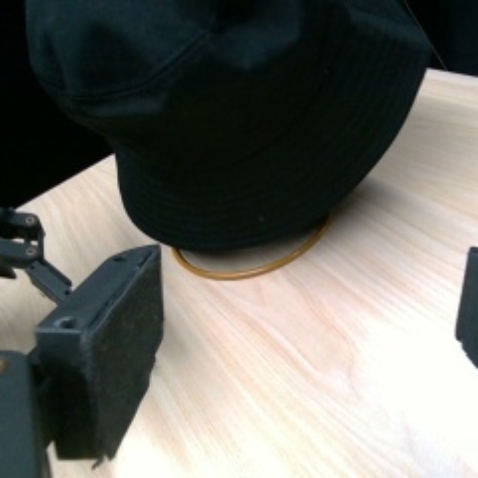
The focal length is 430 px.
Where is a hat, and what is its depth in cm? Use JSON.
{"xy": [243, 96], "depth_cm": 23.9}
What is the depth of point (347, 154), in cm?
29.5
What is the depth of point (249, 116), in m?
0.254
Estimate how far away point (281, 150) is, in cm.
28.7
